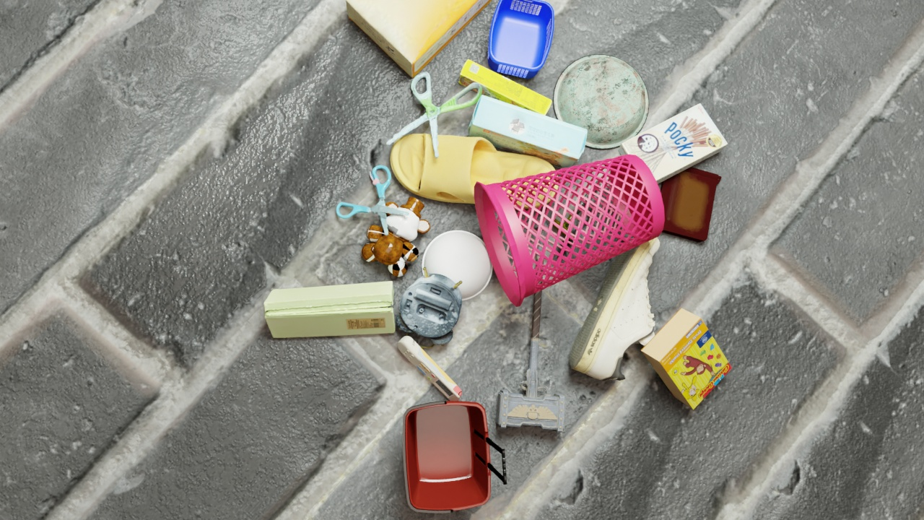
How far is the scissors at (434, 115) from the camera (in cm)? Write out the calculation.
Edges: (386, 143), (482, 85)
Physical size across the line of sight ≈ 17.1 cm
Size in the image = √((482 - 386)² + (143 - 85)²) = 112 px
Focal length ≈ 660 px
Depth = focal length × physical size / size in the image = 660 × 17.1 / 112 = 100.8 cm
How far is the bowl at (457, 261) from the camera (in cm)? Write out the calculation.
Edges: (429, 243), (489, 282)
Physical size across the line of sight ≈ 10.9 cm
Size in the image = √((489 - 429)² + (282 - 243)²) = 72 px
Depth = focal length × physical size / size in the image = 660 × 10.9 / 72 = 99.9 cm
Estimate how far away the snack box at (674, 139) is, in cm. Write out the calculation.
Edges: (625, 153), (706, 111)
Physical size across the line of sight ≈ 14.6 cm
Size in the image = √((706 - 625)² + (153 - 111)²) = 91 px
Depth = focal length × physical size / size in the image = 660 × 14.6 / 91 = 105.9 cm
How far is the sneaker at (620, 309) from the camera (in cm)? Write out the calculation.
Edges: (658, 238), (593, 377)
Physical size across the line of sight ≈ 23.1 cm
Size in the image = √((658 - 593)² + (377 - 238)²) = 153 px
Depth = focal length × physical size / size in the image = 660 × 23.1 / 153 = 99.6 cm
